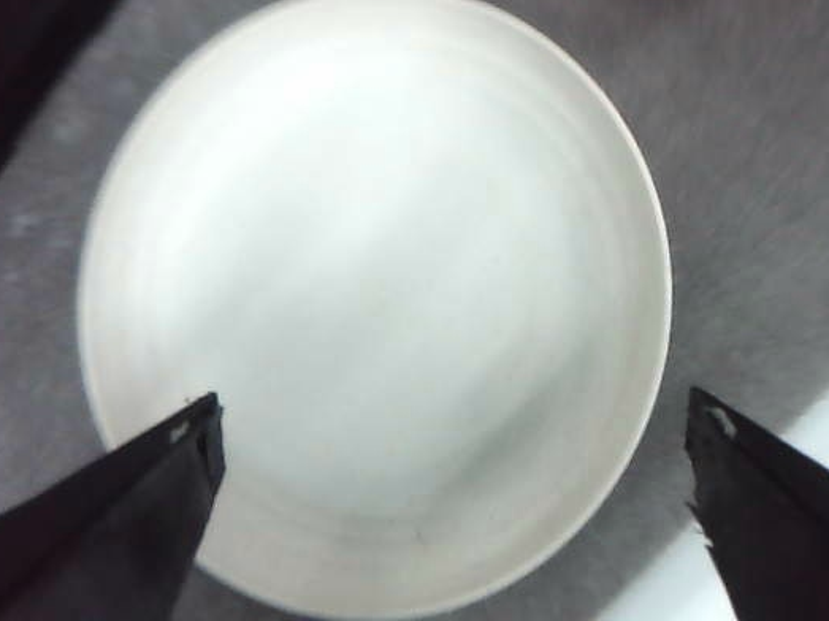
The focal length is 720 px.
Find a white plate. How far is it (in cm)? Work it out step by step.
Location: (378, 225)
Edges: (80, 300), (669, 300)
Size in pixels = 669 − 80 = 589 px
Physical size ≈ 20.5 cm
Distance from the camera = focal length × physical size ÷ size in pixels = 720 × 20.5 ÷ 589 = 25.1 cm
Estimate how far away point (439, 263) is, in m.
0.251
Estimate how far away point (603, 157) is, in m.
0.227
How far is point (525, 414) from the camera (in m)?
0.236
